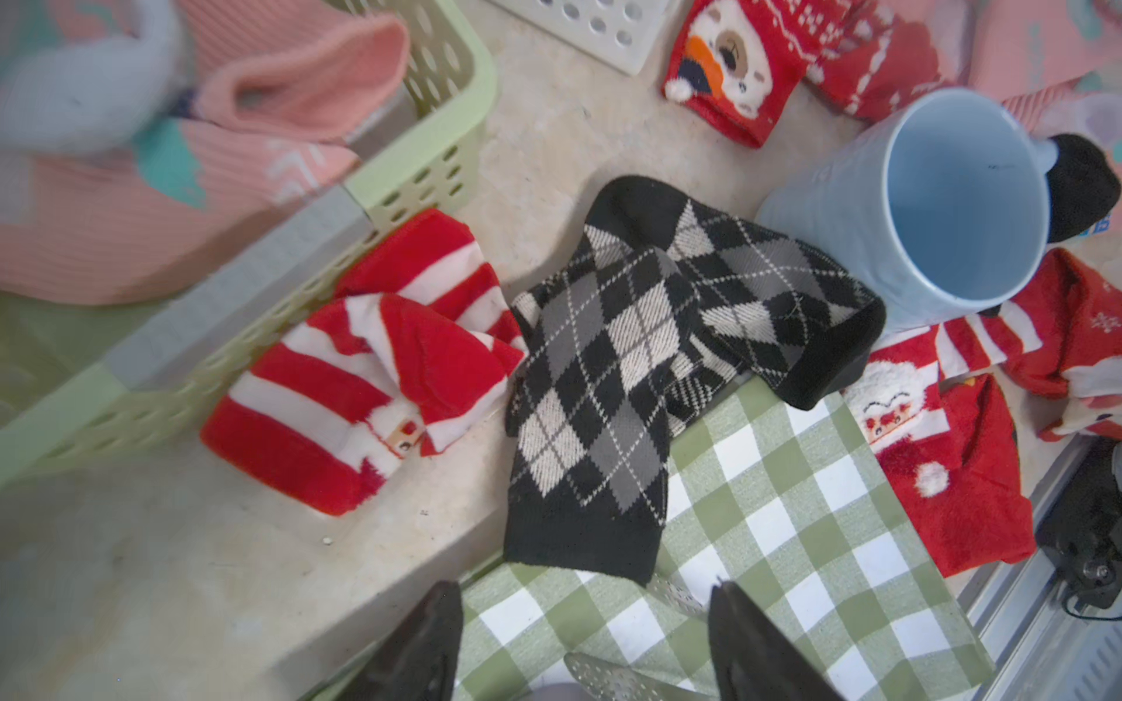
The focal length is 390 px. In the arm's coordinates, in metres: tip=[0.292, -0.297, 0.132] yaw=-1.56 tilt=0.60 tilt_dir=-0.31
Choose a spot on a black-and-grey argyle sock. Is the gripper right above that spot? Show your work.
Black-and-grey argyle sock: at (613, 377)
Going straight down, the gripper lands at: (535, 507)
Error right in the picture ~ 0.032 m
Error up in the picture ~ 0.055 m
Picture right, in the arm's axes = (cos(yaw), sin(yaw)) = (cos(-1.56), sin(-1.56)) = (0.011, -1.000)
Picture up, in the arm's axes = (-sin(yaw), cos(yaw)) = (1.000, 0.011)
Move = error right * picture right + error up * picture up = 0.032 * (0.011, -1.000) + 0.055 * (1.000, 0.011) = (0.055, -0.031) m
New position = tip + move = (0.292, -0.297) + (0.055, -0.031) = (0.347, -0.328) m
Distance to move = sqrt(0.055**2 + (-0.031)**2) = 0.063 m
Lined up (within 0.02 m)? 0.063 >= 0.02, so no
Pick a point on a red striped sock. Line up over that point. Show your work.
Red striped sock: at (377, 388)
Going straight down, the gripper lands at: (535, 507)
Error right in the picture ~ -0.071 m
Error up in the picture ~ 0.051 m
Picture right, in the arm's axes = (cos(yaw), sin(yaw)) = (cos(-1.56), sin(-1.56)) = (0.011, -1.000)
Picture up, in the arm's axes = (-sin(yaw), cos(yaw)) = (1.000, 0.011)
Move = error right * picture right + error up * picture up = -0.071 * (0.011, -1.000) + 0.051 * (1.000, 0.011) = (0.050, 0.072) m
New position = tip + move = (0.292, -0.297) + (0.050, 0.072) = (0.342, -0.225) m
Distance to move = sqrt(0.050**2 + 0.072**2) = 0.088 m
Lined up already (within 0.02 m)? 0.088 >= 0.02, so no
